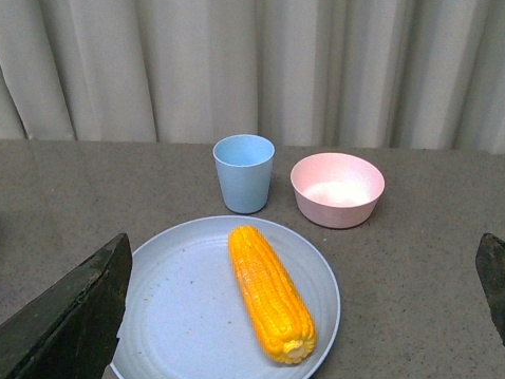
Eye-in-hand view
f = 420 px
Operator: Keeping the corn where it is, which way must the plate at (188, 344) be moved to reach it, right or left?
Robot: Right.
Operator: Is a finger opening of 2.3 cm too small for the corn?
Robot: Yes.
